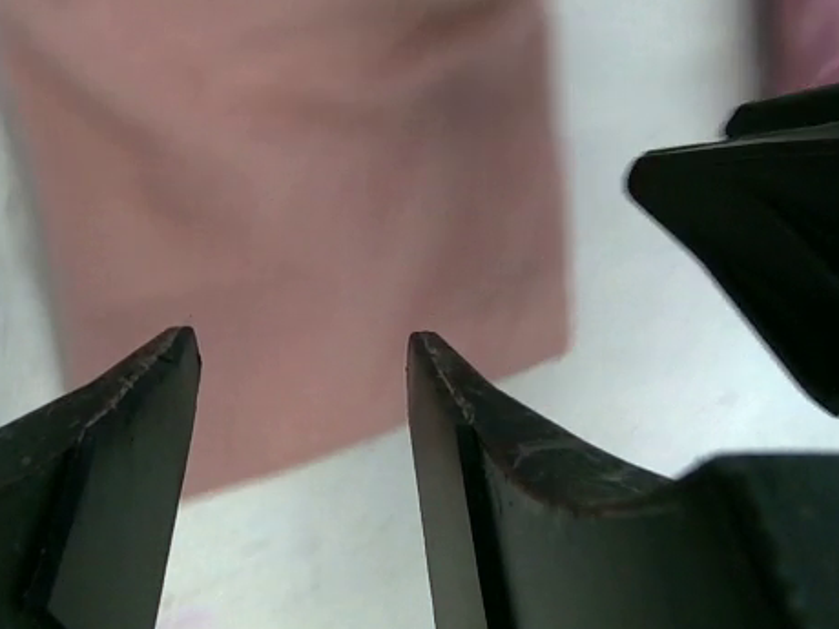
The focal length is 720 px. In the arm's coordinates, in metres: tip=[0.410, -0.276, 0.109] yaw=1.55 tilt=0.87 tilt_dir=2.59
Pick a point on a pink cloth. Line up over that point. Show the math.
Pink cloth: pixel (272, 26)
Where the gripper would land: (158, 274)
Offset right in the picture ~ 0.040 m
Offset up in the picture ~ 0.080 m
Picture right, in the arm's axes = (cos(yaw), sin(yaw)) = (cos(1.55), sin(1.55)) = (0.021, 1.000)
Picture up, in the arm's axes = (-sin(yaw), cos(yaw)) = (-1.000, 0.021)
Move = offset right * picture right + offset up * picture up = 0.040 * (0.021, 1.000) + 0.080 * (-1.000, 0.021) = (-0.079, 0.042) m
Target = tip + move = (0.410, -0.276) + (-0.079, 0.042) = (0.331, -0.234) m
Distance to move = sqrt((-0.079)**2 + 0.042**2) = 0.089 m
Lined up before moving (within 0.02 m)? 0.089 >= 0.02, so no
